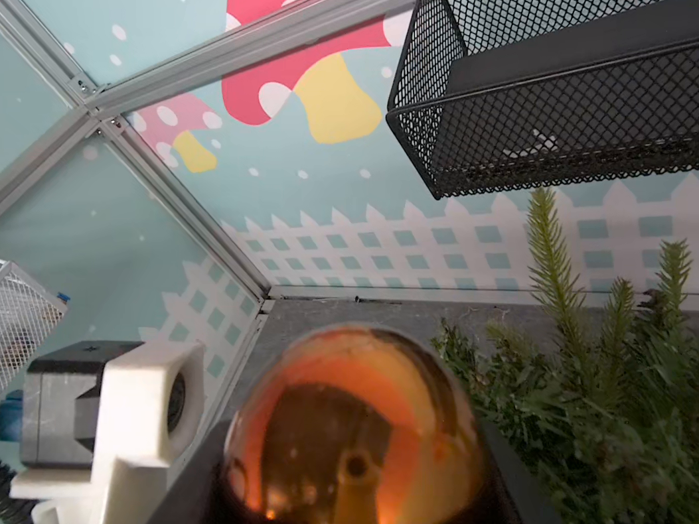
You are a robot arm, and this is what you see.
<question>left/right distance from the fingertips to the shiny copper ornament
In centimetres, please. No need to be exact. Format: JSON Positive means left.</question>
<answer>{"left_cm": 1}</answer>
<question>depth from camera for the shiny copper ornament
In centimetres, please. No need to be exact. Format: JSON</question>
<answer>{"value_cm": 6}</answer>
